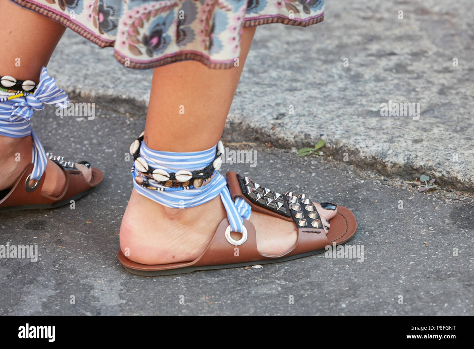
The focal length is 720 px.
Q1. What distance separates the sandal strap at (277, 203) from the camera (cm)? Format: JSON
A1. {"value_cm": 84}

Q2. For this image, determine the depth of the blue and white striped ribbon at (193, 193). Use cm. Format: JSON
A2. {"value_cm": 76}

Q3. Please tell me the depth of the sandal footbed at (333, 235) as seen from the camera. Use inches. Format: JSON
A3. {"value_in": 33}

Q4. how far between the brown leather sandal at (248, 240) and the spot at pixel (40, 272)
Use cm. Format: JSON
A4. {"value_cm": 23}

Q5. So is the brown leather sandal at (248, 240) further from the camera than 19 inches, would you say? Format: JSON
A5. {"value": true}

